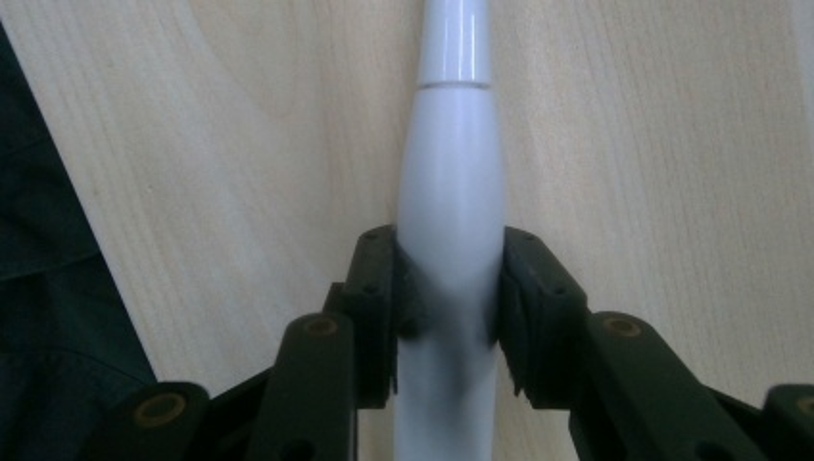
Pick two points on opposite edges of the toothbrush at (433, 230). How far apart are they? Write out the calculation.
True size ≈ 2.2 cm
Opposite edges: (396, 230), (502, 230)
Size in pixels = 502 - 396 = 106 px
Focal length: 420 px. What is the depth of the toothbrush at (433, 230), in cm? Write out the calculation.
Distance = focal length × true size / size in pixels = 420 × 2.2 / 106 = 8.7 cm
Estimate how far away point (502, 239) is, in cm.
8.8
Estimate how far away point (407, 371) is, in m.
0.091
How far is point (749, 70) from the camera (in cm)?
10.7
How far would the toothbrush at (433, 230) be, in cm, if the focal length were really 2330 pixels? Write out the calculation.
Distance = focal length × true size / size in pixels = 2330 × 2.2 / 106 = 48.4 cm
